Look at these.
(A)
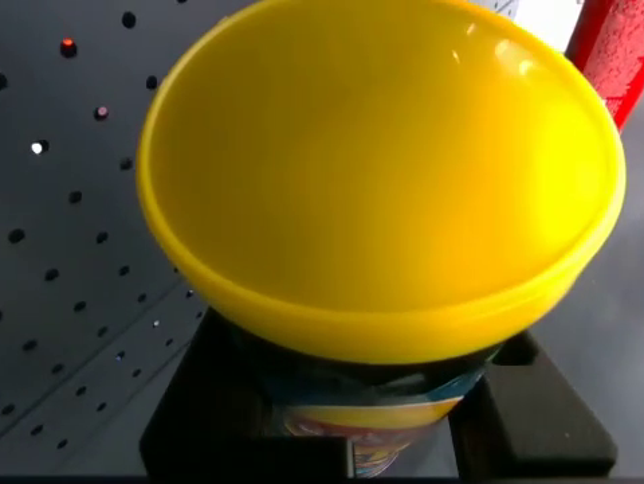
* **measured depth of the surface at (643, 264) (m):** 0.29
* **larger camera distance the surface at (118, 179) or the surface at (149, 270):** surface at (149, 270)
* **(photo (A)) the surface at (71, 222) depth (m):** 0.19
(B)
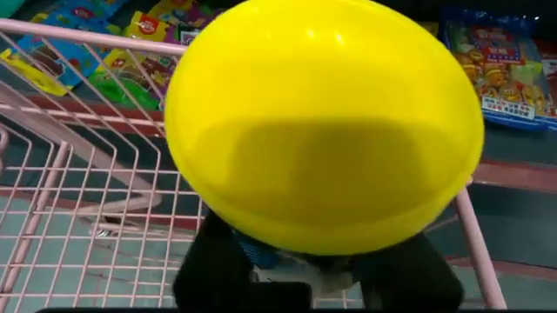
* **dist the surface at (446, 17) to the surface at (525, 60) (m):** 0.14
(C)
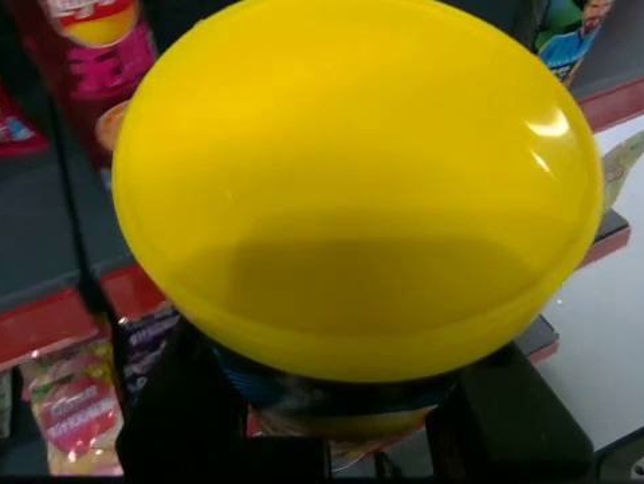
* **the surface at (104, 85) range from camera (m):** 0.24
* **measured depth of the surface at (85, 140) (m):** 0.27
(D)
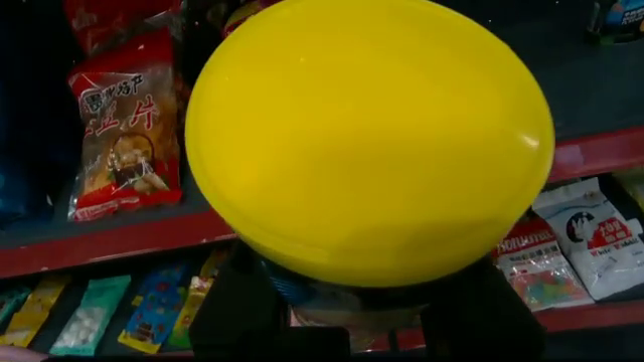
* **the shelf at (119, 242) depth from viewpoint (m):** 0.42
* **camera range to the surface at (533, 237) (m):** 0.64
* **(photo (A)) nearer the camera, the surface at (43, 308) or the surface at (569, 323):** surface at (43, 308)
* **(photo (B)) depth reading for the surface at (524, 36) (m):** 0.47
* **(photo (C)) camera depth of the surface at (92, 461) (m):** 0.57
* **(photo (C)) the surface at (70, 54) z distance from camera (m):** 0.22
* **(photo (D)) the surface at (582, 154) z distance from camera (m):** 0.31
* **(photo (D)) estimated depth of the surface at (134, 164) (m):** 0.42
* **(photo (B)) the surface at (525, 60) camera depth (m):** 0.45
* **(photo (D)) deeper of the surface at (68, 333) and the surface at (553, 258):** surface at (68, 333)
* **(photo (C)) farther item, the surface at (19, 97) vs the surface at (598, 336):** surface at (598, 336)
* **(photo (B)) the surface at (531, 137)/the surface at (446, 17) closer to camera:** surface at (531, 137)
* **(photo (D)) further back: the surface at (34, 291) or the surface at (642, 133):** surface at (34, 291)
